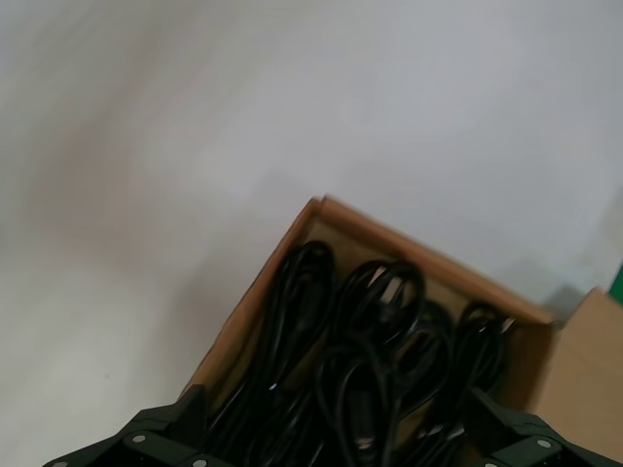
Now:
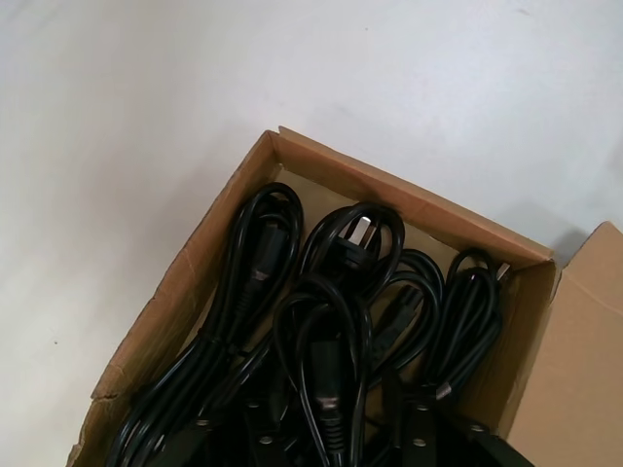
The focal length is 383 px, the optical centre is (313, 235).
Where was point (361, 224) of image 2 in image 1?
[392, 284]
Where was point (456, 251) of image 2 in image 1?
[467, 301]
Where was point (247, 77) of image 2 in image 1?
[287, 134]
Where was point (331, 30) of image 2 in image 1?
[363, 94]
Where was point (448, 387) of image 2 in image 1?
[461, 428]
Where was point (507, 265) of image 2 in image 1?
[512, 319]
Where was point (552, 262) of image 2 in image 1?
[551, 324]
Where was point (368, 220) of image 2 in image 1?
[397, 281]
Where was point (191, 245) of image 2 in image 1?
[247, 300]
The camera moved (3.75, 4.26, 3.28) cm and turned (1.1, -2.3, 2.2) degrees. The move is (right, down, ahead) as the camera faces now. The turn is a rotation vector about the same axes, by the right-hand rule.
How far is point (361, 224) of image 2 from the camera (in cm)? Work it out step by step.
Same point in image 1: (392, 284)
Lens distortion: small
With the camera's turn undone = (392, 284) rotated by (-1.1, 2.3, -2.2) degrees = (410, 289)
Disparity in y = 289 − 224 = 65 px
Pixels from centre = 289 − 235 = 54 px
Depth = (focal length × move down − pixels from centre × move ahead) / disparity = (383 × 4.26 − 54 × 3.28) / 65 = (1631.58 − 177.12) / 65 = 1454.46 / 65 = 22.4 cm
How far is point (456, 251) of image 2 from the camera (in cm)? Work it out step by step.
Same point in image 1: (467, 301)
Lens distortion: small
With the camera's turn undone = (467, 301) rotated by (-1.1, 2.3, -2.2) degrees = (488, 303)
Disparity in y = 303 − 251 = 52 px
Pixels from centre = 303 − 235 = 68 px
Depth = (focal length × move down − pixels from centre × move ahead) / disparity = (383 × 4.26 − 68 × 3.28) / 52 = (1631.58 − 223.04) / 52 = 1408.54 / 52 = 27.1 cm
